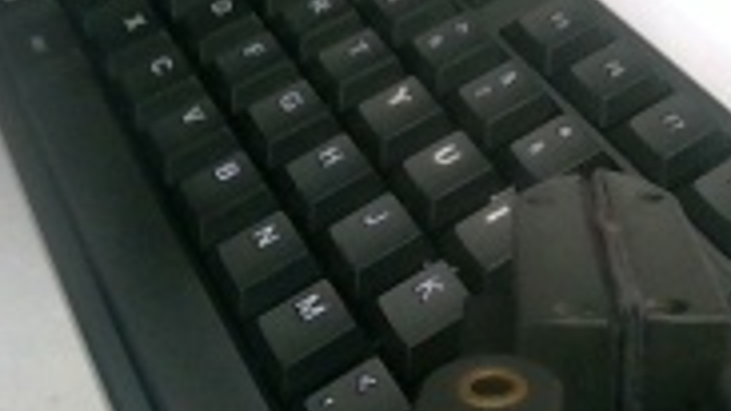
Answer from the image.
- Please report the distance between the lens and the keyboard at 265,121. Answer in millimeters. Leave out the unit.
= 185
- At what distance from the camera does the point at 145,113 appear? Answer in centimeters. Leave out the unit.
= 19.4
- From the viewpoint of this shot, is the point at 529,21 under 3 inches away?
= no
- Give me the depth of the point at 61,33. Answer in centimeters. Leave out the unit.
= 21.8
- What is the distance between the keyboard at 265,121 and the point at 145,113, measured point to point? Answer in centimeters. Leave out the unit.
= 2.7
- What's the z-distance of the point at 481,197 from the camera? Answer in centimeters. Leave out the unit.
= 16.5
